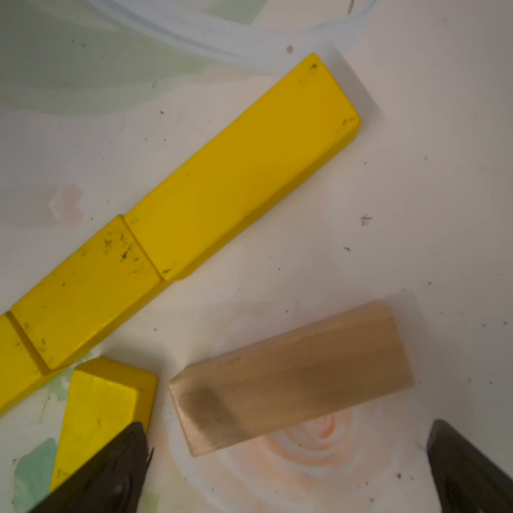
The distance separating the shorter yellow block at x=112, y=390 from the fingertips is 0.07 m.
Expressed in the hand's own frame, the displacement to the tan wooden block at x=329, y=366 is 0.02 m right, 0.01 m up and 0.02 m forward.
